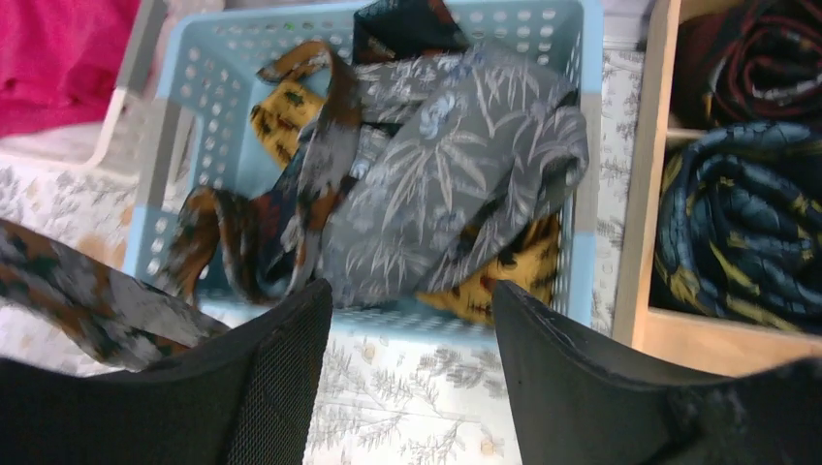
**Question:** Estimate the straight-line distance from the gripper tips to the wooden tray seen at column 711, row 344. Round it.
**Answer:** 23 centimetres

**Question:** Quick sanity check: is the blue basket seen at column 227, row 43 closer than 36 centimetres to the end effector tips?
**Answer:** yes

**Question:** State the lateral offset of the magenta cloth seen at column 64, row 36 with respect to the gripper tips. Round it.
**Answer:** 31 centimetres to the left

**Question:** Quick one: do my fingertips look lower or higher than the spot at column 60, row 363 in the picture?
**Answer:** higher

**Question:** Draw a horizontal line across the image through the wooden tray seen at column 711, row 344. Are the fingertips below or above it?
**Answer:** above

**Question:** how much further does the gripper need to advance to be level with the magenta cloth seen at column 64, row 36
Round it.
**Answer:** 29 centimetres

